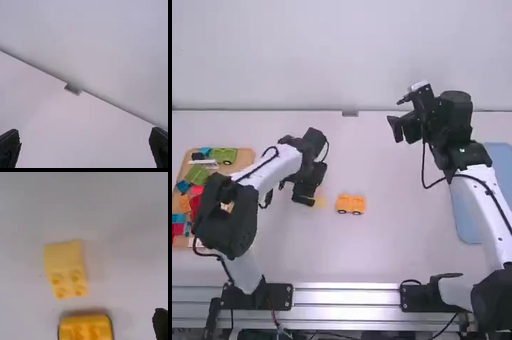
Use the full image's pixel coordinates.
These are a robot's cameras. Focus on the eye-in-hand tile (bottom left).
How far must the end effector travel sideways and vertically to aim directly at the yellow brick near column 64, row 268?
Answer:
left by 0.009 meters; up by 0.006 meters
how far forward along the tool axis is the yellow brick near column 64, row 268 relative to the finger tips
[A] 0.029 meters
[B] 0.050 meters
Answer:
[B] 0.050 meters
